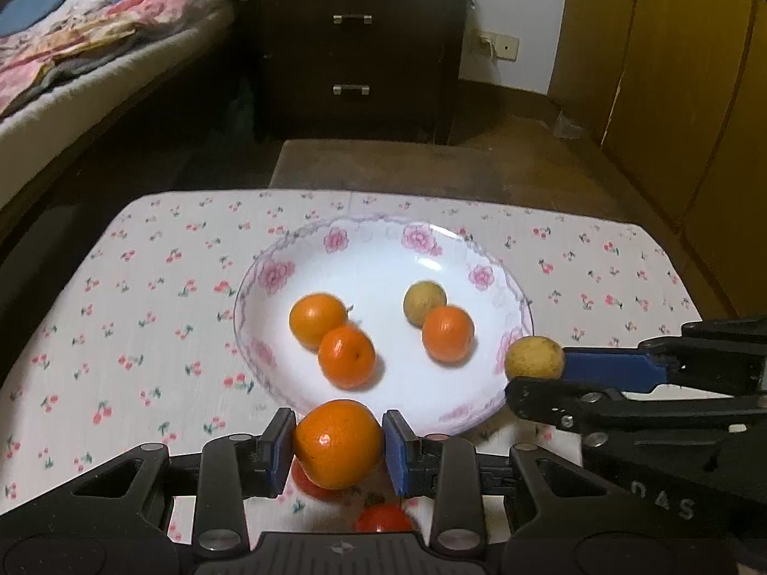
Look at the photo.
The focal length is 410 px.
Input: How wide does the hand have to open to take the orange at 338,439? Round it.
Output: It measures about 0.03 m.
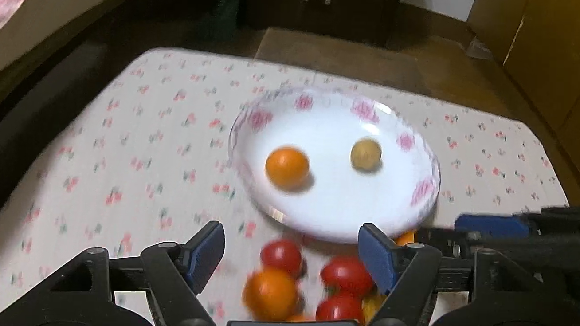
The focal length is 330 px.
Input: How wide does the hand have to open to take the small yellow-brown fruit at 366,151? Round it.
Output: It measures about 0.03 m.
